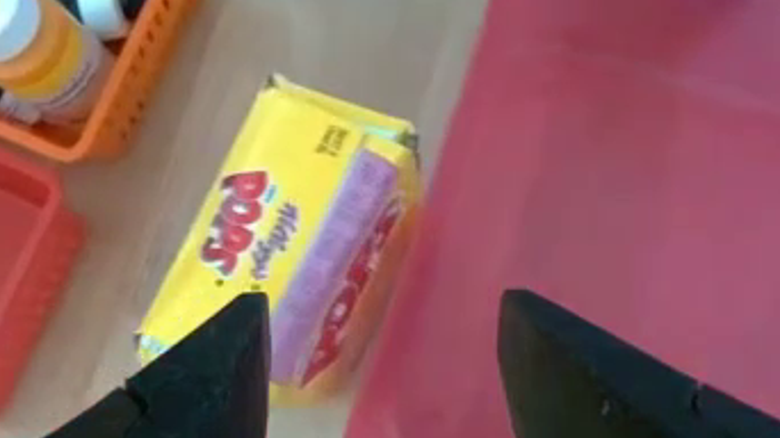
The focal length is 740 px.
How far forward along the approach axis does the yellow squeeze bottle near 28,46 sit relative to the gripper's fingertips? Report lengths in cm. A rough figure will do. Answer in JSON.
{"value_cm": 14}
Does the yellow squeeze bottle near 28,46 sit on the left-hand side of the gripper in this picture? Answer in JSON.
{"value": true}
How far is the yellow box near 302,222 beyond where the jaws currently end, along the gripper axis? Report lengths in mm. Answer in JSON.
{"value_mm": 53}
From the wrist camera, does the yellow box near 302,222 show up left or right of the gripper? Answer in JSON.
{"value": "left"}
